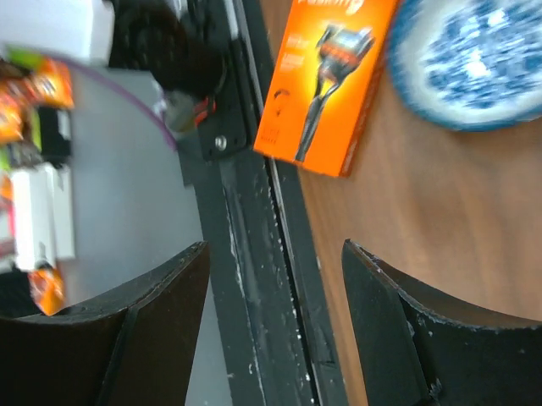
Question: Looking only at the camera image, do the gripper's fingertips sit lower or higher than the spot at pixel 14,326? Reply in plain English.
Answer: In the camera image, the gripper's fingertips appear higher than the spot at pixel 14,326.

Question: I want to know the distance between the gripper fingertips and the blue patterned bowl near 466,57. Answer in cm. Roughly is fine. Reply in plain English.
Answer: About 21 cm from the blue patterned bowl near 466,57.

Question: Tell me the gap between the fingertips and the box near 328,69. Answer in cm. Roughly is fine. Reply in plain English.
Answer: The box near 328,69 is 21 cm away.

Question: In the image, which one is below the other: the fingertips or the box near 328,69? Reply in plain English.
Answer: In the image, the fingertips are below the box near 328,69.

